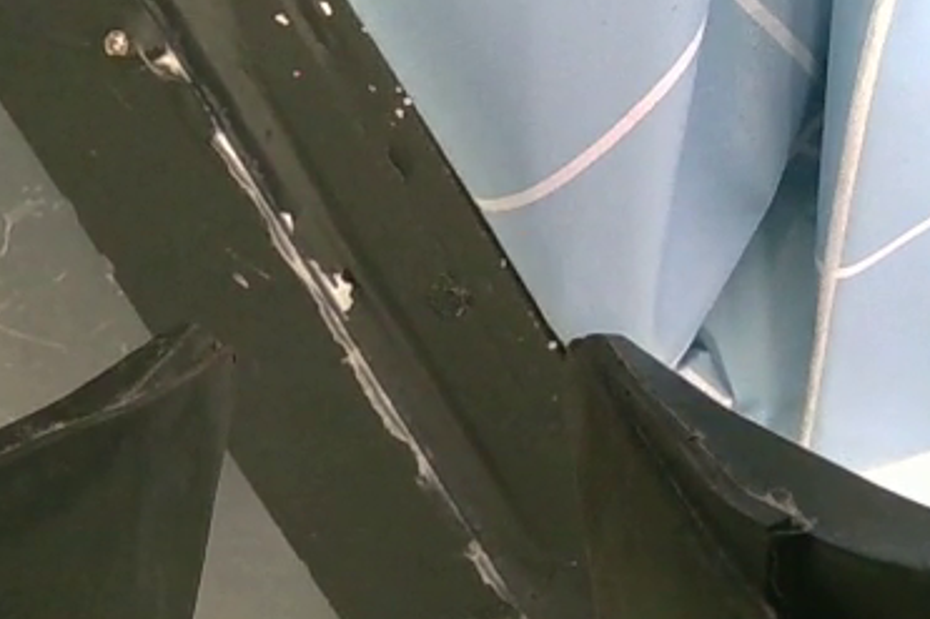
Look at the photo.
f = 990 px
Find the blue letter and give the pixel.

not in this picture

Can you see the rail?

yes

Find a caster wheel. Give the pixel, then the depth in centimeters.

no caster wheel visible

